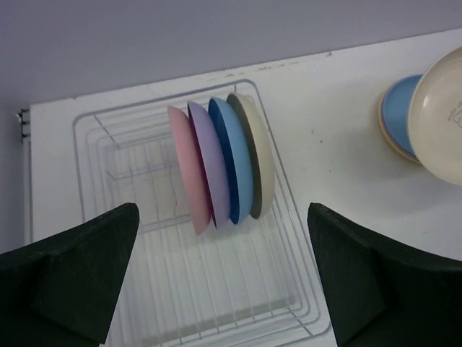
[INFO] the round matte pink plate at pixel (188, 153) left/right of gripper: left
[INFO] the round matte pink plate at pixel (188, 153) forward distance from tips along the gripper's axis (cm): 15.7
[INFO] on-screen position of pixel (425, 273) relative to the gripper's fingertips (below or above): below
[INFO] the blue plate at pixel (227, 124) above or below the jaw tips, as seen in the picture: above
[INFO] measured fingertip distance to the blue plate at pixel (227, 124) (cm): 21.6
